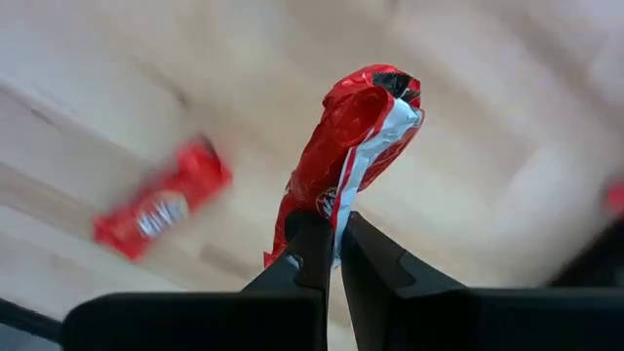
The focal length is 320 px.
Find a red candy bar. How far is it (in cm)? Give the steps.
Position in the image: (189, 185)
Edges: (148, 186), (177, 223)
Size in the image = √((177 - 148)² + (223 - 186)²) = 47 px
Actual size ≈ 2.6 cm
Distance from the camera = focal length · actual size / size in the image = 320 · 2.6 / 47 = 17.7 cm
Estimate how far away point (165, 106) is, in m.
0.171
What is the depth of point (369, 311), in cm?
7.5
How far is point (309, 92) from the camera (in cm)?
17.1
